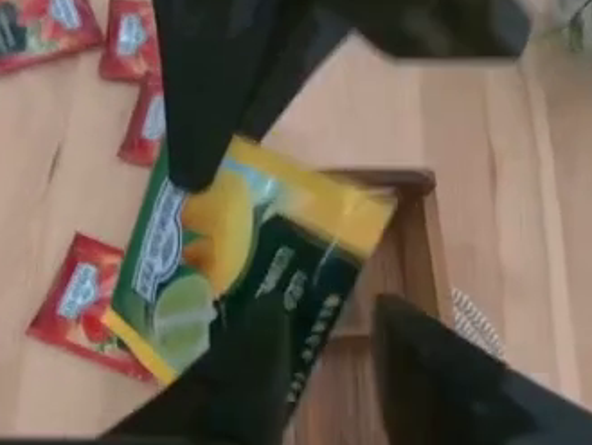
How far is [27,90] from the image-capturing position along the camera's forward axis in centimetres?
37.0

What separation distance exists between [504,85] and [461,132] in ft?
0.180

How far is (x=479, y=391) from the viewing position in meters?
0.070

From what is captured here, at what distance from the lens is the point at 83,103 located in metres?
0.373

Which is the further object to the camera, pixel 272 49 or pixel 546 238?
pixel 546 238

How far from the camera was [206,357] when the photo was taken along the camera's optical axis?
77mm

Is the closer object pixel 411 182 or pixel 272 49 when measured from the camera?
pixel 272 49

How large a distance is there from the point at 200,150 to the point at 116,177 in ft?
0.783

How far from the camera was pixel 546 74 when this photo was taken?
44.0 centimetres

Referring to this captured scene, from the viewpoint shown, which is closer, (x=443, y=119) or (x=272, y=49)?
(x=272, y=49)

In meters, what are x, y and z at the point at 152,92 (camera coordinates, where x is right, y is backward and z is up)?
(-0.095, -0.381, 0.085)

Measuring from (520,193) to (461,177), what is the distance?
4.2 centimetres

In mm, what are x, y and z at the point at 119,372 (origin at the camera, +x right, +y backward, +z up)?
(-100, -321, -84)

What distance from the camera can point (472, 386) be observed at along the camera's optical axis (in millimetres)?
71

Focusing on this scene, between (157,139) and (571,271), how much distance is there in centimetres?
28.2

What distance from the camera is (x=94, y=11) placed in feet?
1.302

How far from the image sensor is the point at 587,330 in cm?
37.6

